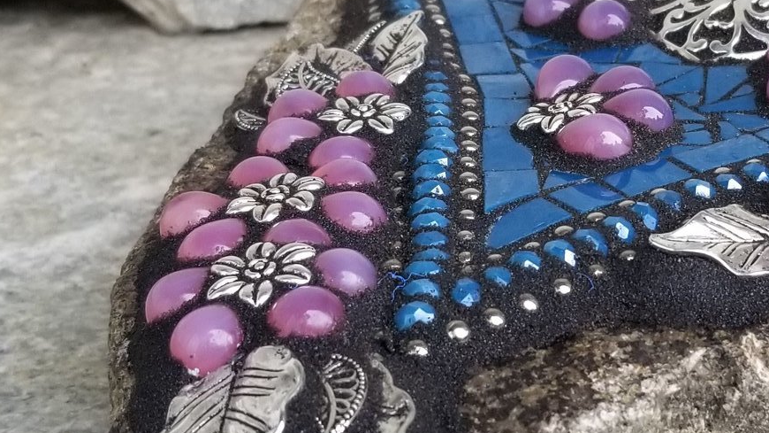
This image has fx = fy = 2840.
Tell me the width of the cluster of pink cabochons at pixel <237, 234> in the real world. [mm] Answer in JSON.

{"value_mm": 29}

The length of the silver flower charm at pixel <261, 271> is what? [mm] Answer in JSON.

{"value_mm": 15}

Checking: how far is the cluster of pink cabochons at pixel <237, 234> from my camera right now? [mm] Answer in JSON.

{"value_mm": 408}

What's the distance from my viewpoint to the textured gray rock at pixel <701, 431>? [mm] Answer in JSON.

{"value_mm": 394}

